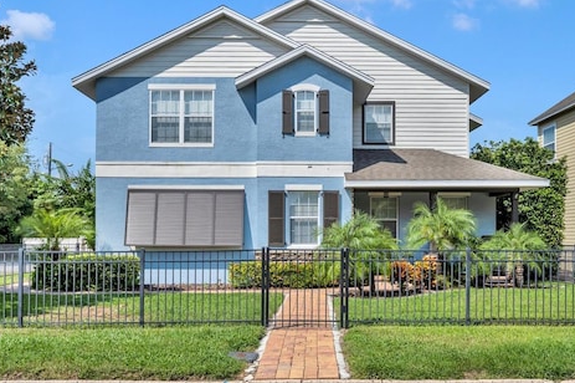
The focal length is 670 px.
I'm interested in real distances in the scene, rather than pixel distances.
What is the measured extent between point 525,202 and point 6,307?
1766 cm

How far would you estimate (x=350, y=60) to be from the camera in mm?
21969

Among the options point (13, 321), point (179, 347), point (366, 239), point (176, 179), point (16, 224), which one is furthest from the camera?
point (16, 224)

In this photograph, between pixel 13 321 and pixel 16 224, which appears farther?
pixel 16 224

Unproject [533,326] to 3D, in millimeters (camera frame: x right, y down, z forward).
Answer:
(4080, 2232, 11158)

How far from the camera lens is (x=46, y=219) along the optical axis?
1807 cm

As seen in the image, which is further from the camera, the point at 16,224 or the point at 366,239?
the point at 16,224

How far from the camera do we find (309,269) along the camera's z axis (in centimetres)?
1740

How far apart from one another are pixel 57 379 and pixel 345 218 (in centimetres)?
1101

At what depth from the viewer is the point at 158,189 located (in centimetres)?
1859

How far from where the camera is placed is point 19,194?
118 feet

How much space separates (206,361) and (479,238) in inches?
456

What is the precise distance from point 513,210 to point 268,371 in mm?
12319

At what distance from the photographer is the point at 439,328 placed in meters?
10.8

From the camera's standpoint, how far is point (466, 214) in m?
16.7

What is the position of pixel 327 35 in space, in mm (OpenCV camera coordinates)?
(1321, -5176, 22125)

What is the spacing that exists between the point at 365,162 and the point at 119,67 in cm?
748

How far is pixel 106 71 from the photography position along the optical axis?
18.5 m

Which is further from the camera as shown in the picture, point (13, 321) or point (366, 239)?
point (366, 239)

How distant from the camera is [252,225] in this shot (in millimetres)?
18568

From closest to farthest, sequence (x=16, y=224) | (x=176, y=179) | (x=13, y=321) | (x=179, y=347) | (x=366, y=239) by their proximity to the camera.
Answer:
1. (x=179, y=347)
2. (x=13, y=321)
3. (x=366, y=239)
4. (x=176, y=179)
5. (x=16, y=224)

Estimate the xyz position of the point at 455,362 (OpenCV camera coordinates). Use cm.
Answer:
(214, 217, 862)

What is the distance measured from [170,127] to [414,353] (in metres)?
11.6
